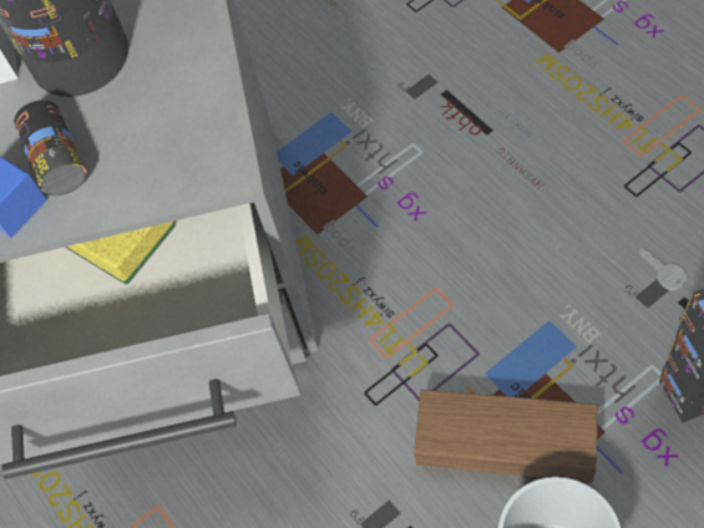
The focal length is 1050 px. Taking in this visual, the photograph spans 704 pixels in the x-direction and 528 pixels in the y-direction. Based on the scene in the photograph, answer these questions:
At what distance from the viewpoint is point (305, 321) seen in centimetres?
88.0

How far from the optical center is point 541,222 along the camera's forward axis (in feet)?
3.185

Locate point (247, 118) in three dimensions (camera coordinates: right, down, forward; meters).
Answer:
(-0.073, -0.101, 0.732)

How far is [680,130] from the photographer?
1.001m

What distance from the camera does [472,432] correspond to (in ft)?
2.783

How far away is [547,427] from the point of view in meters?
0.844

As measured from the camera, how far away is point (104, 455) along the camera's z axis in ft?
2.289

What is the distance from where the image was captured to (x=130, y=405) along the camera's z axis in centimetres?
72.3

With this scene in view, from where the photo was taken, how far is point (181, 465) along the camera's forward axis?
89.8cm

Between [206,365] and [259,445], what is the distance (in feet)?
0.739

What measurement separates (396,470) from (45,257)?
338mm

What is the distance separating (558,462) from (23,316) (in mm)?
437

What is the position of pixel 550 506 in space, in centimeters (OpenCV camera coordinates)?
(15.1, 18.5, 81.1)

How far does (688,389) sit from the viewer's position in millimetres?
824

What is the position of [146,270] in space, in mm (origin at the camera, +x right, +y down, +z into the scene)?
(-163, 5, 830)
